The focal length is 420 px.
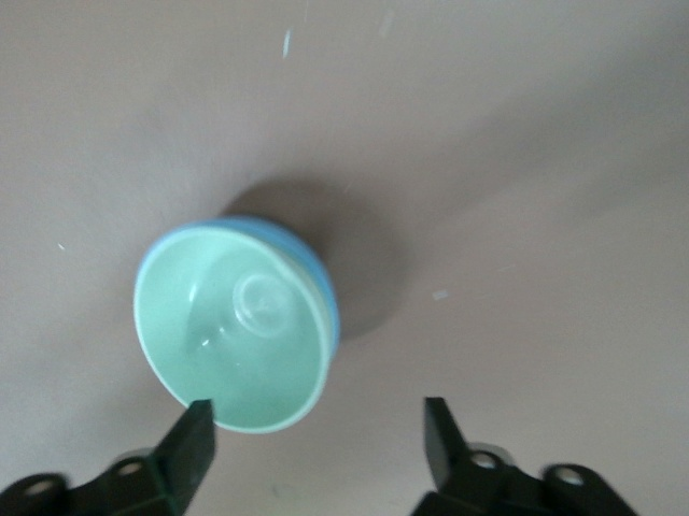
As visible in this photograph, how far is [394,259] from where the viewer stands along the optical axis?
0.955ft

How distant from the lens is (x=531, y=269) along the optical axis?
28.0 centimetres

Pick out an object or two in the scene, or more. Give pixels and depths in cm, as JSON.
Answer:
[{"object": "blue bowl", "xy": [324, 289], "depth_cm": 25.8}, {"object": "green bowl", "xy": [231, 334], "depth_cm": 28.2}]

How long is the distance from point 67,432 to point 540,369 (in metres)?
0.435

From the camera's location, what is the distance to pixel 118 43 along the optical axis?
9.98 inches

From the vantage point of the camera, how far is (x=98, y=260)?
319 mm

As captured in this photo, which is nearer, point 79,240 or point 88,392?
point 79,240

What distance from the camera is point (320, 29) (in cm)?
23.8

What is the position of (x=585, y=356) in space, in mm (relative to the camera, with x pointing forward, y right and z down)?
(302, 174, 71)

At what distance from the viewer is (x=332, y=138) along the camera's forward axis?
0.262 m

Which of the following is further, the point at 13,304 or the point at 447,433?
the point at 13,304

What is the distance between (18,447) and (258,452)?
0.260 meters

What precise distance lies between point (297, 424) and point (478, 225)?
225 millimetres

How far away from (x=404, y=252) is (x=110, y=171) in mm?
212

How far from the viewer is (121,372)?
0.359m

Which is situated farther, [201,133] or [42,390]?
[42,390]

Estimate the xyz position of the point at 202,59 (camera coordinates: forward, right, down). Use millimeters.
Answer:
(253, -88, -123)

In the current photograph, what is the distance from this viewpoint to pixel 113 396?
371mm
